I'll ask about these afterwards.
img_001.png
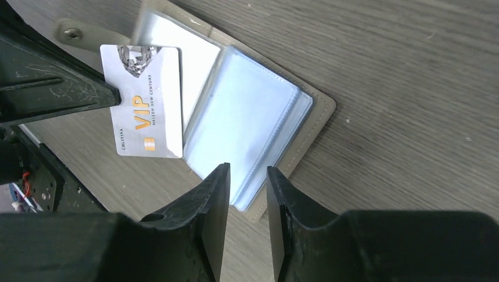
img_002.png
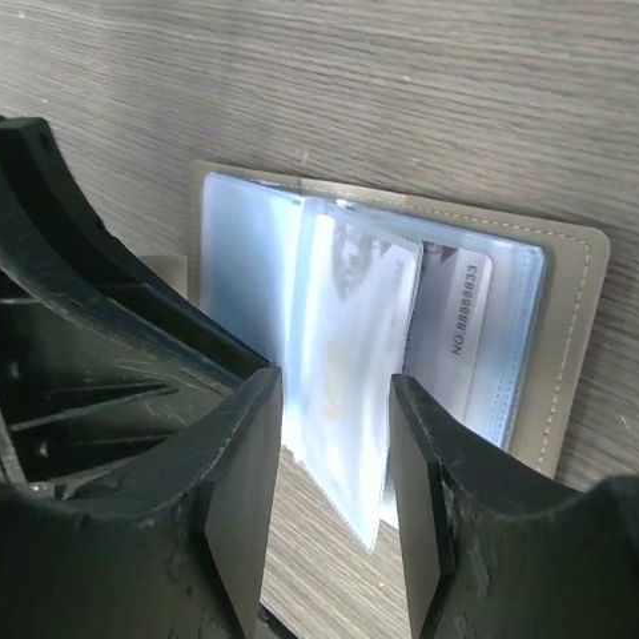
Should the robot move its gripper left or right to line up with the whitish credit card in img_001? left
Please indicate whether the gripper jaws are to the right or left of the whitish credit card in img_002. left
